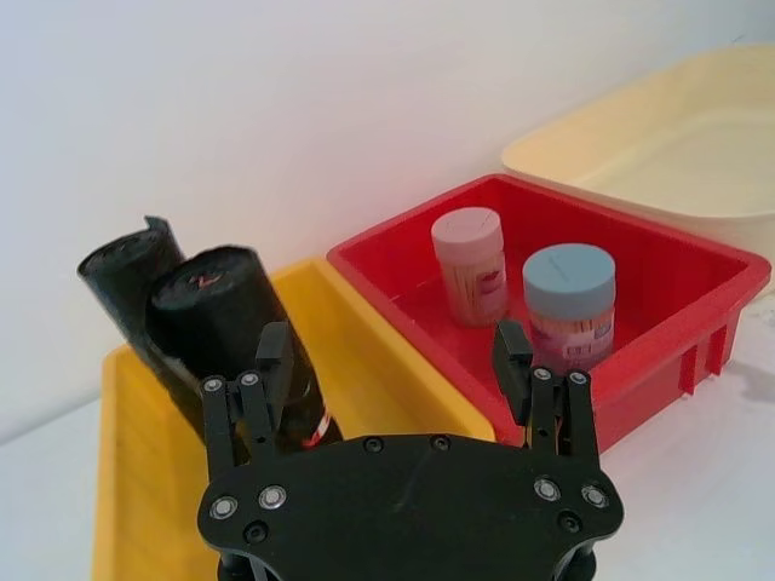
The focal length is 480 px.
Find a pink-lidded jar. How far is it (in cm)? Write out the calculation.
Position in the image: (466, 235)
Edges: (462, 208), (482, 325)
Size in pixels = √((482 − 462)² + (325 − 208)²) = 119 px
Actual size ≈ 9.6 cm
Depth = focal length × actual size / size in pixels = 480 × 9.6 / 119 = 38.7 cm
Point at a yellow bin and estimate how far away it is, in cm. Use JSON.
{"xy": [380, 386], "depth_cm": 35.6}
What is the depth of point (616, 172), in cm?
59.1
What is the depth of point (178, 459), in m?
0.34
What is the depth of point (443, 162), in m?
0.51
